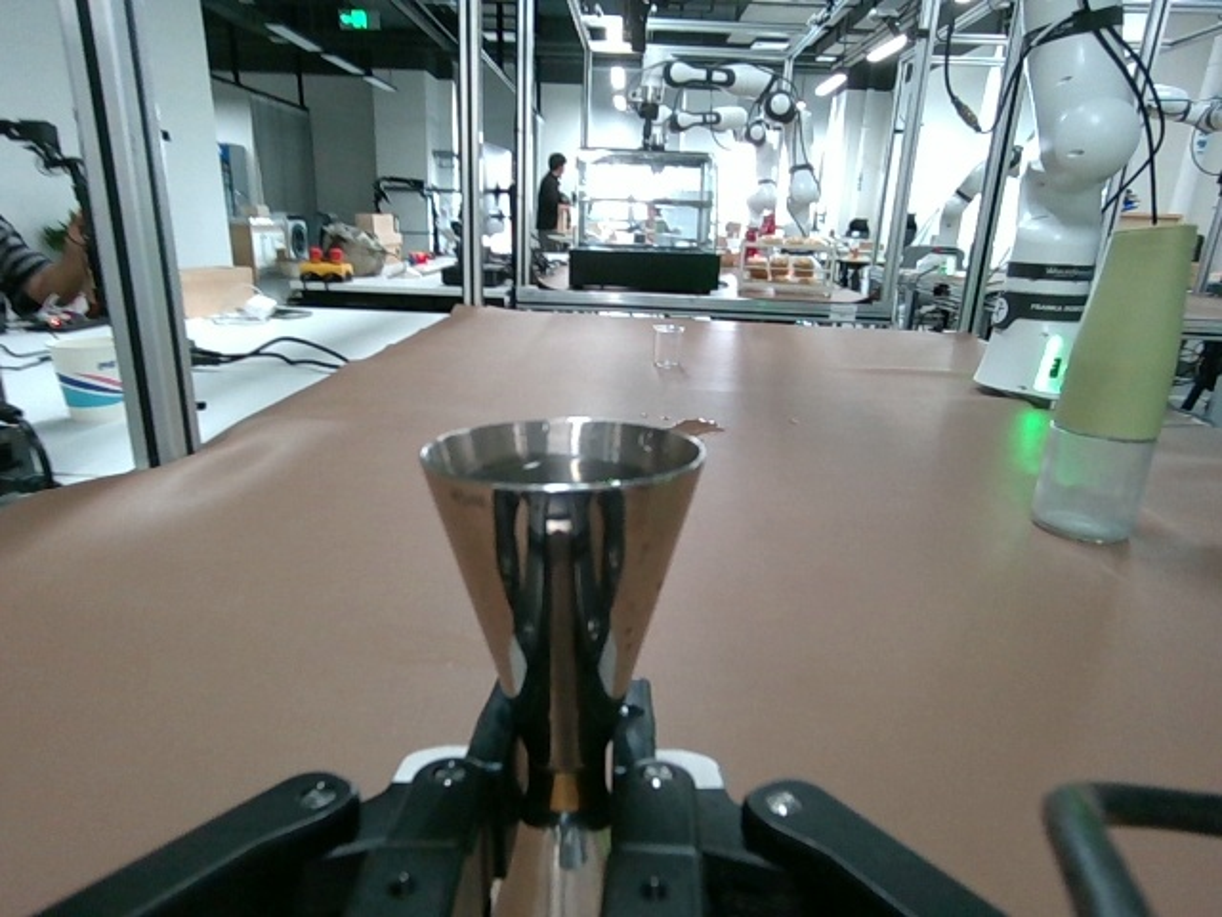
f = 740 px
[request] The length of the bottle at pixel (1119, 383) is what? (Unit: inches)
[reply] around 9.4 inches
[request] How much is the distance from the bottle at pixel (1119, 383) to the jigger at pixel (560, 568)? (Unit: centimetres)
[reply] around 58.5 centimetres
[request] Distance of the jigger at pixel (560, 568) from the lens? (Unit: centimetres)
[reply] around 10.4 centimetres
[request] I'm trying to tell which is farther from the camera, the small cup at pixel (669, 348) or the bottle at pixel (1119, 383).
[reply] the small cup
